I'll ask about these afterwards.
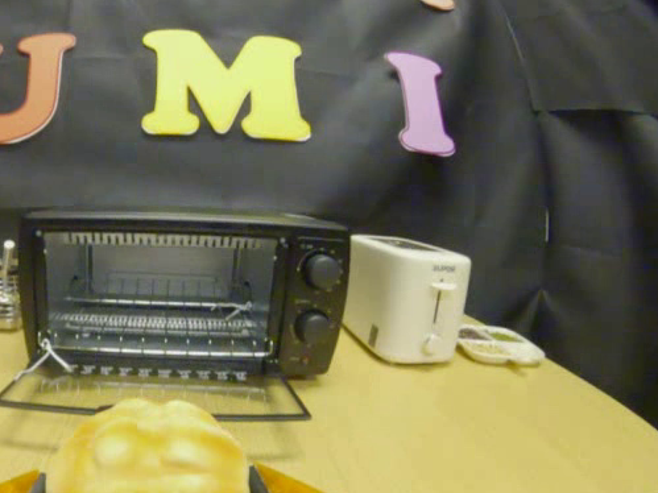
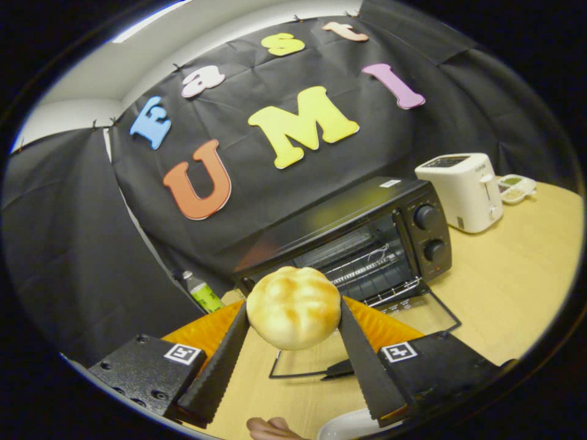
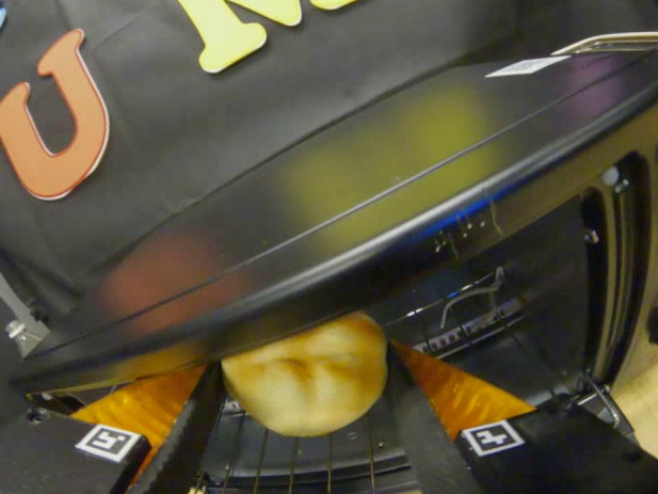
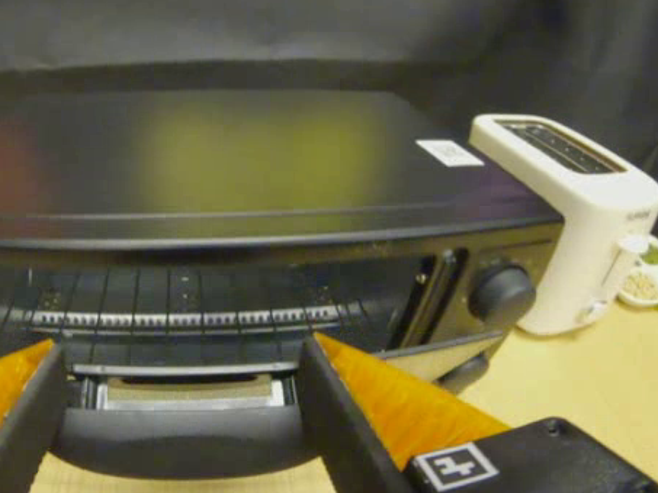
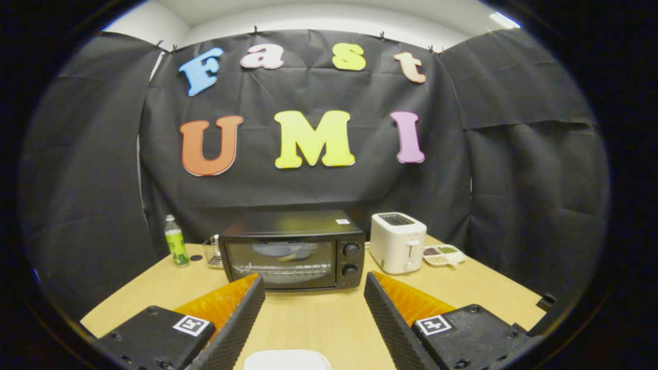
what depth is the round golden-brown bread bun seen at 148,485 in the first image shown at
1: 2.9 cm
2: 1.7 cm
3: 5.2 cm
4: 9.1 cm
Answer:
4
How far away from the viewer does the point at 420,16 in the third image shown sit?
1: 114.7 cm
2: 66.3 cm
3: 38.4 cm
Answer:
3
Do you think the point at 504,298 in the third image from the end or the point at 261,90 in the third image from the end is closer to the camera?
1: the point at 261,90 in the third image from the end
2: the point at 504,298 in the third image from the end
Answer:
2
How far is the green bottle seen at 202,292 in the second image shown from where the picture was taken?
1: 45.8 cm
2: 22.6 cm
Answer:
1
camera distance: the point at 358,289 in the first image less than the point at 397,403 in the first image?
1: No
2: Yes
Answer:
1
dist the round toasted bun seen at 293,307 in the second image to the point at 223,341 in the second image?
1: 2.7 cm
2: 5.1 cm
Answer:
2
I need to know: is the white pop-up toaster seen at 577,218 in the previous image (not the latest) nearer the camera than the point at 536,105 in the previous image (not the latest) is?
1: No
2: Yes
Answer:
2
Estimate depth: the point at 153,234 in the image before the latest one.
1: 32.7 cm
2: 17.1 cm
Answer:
2
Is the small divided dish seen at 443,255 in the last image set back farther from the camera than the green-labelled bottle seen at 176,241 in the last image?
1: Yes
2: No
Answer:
1
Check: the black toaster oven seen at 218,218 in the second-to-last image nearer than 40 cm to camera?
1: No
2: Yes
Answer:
2
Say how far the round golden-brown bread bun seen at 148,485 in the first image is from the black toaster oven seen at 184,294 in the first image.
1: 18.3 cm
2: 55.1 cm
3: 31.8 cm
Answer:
2
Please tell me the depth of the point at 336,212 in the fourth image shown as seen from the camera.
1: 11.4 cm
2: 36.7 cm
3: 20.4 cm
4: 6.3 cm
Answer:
3
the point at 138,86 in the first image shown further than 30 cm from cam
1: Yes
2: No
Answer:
1
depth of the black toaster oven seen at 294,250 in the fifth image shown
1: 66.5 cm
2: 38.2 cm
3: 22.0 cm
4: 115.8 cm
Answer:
2
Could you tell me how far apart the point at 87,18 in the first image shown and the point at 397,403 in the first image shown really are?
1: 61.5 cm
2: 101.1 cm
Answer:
2
